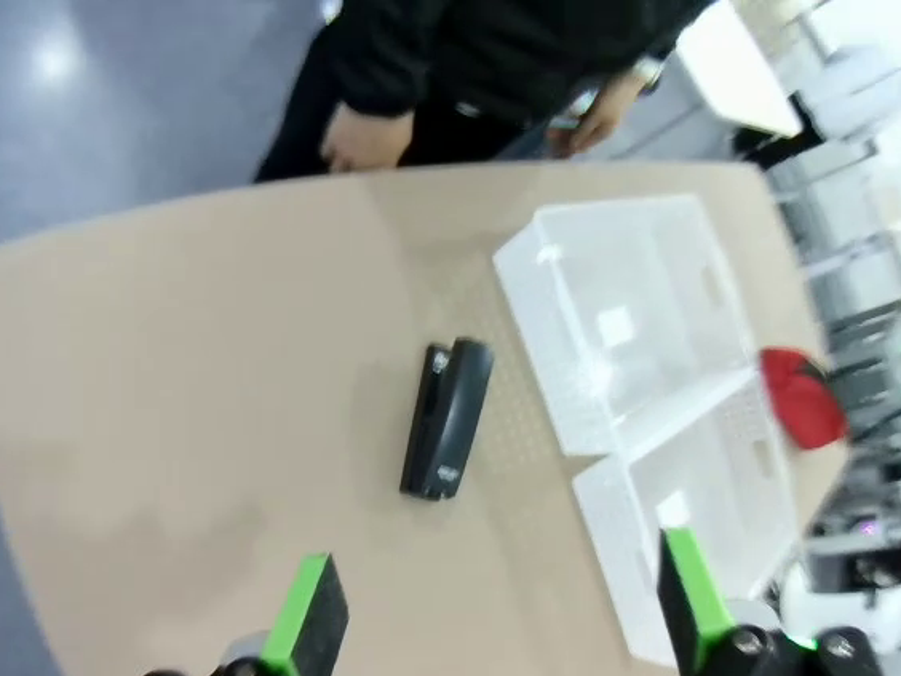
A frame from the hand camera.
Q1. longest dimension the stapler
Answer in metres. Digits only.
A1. 0.117

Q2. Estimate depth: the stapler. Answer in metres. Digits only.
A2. 0.400

